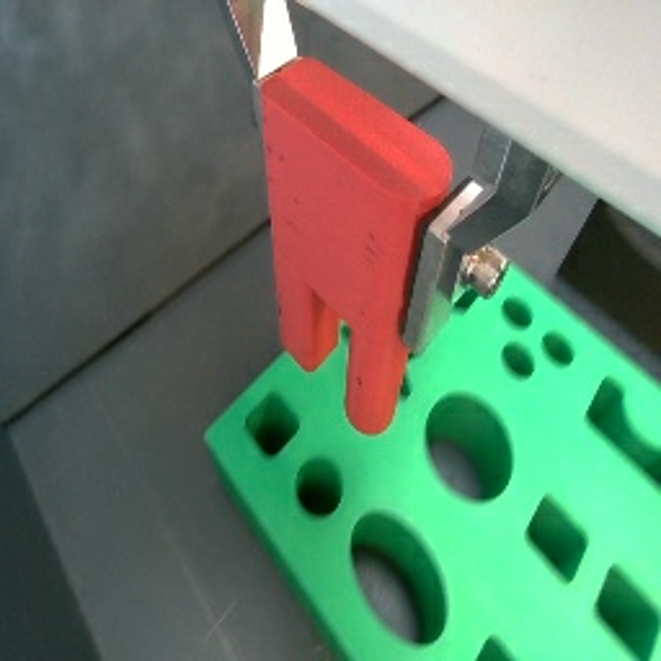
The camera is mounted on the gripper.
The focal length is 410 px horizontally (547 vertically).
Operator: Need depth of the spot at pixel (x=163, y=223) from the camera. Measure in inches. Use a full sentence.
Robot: The picture puts the spot at pixel (x=163, y=223) at a depth of 13.0 in.
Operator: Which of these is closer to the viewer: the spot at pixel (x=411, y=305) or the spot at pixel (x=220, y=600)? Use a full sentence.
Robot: Out of the spot at pixel (x=411, y=305) and the spot at pixel (x=220, y=600), closest to the camera is the spot at pixel (x=411, y=305).
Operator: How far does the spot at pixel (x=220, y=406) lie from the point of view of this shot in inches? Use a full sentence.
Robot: The picture puts the spot at pixel (x=220, y=406) at a depth of 11.7 in.
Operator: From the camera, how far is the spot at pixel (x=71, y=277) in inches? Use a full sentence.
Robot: The estimated depth of the spot at pixel (x=71, y=277) from the camera is 11.7 in.
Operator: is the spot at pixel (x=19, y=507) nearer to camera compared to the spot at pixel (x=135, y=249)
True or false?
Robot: True.
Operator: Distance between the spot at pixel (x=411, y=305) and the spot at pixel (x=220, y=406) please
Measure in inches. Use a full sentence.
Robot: The direct distance between the spot at pixel (x=411, y=305) and the spot at pixel (x=220, y=406) works out to 8.1 in.
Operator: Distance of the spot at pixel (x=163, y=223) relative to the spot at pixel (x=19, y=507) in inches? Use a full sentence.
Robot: The 3D distance between the spot at pixel (x=19, y=507) and the spot at pixel (x=163, y=223) comes to 7.0 in.
